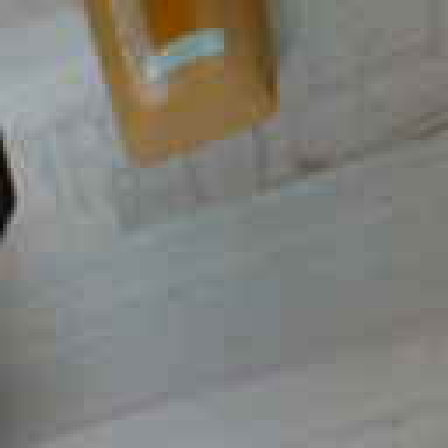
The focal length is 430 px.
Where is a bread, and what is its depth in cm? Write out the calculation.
Location: (183, 71)
Edges: (106, 85), (267, 38)
Size in pixels = √((267 - 106)² + (85 - 38)²) = 168 px
Physical size ≈ 4.2 cm
Depth = focal length · physical size / size in pixels = 430 · 4.2 / 168 = 10.8 cm
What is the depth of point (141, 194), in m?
0.147
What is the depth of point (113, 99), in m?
0.114
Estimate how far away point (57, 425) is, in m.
0.189
